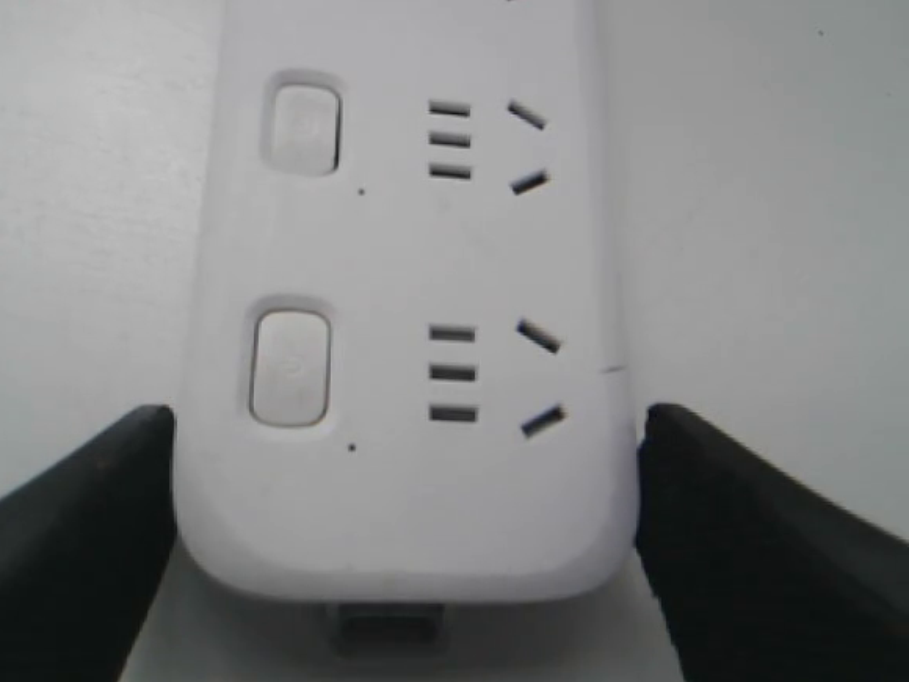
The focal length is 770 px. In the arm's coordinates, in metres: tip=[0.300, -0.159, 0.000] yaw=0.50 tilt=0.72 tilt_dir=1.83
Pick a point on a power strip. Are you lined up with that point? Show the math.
Power strip: pixel (408, 259)
Where the gripper would land if lowered straight down: (415, 492)
Gap right in the image ~ -0.002 m
Gap up in the image ~ 0.036 m
Image right, in the arm's axes = (cos(yaw), sin(yaw)) = (cos(0.50), sin(0.50)) = (0.878, 0.479)
Image up, in the arm's axes = (-sin(yaw), cos(yaw)) = (-0.479, 0.878)
Move = gap right * image right + gap up * image up = -0.002 * (0.878, 0.479) + 0.036 * (-0.479, 0.878) = (-0.019, 0.031) m
Target = tip + move = (0.300, -0.159) + (-0.019, 0.031) = (0.281, -0.128) m
Length of the move = sqrt((-0.019)**2 + 0.031**2) = 0.036 m
Lined up (within 0.02 m)? 0.036 >= 0.02, so no
